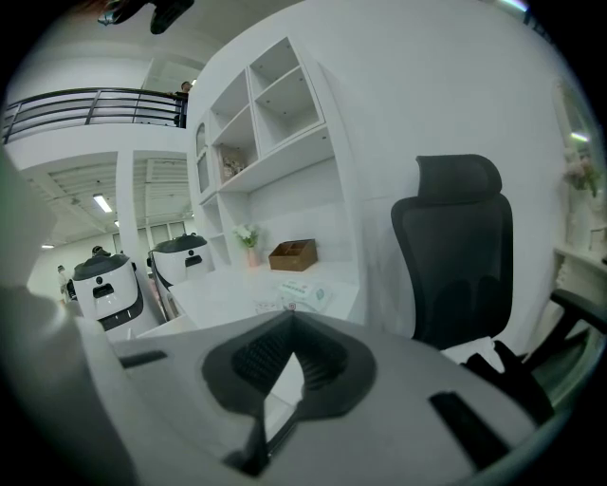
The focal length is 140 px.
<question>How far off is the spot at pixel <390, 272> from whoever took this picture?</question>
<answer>57.9 cm</answer>
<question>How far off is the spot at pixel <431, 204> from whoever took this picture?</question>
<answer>35.6 cm</answer>
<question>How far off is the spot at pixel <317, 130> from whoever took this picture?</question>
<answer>37.7 cm</answer>
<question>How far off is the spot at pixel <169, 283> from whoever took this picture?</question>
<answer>93.9 cm</answer>
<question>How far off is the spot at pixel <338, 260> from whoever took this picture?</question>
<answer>69.3 cm</answer>
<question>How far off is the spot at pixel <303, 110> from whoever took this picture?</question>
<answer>58.7 cm</answer>
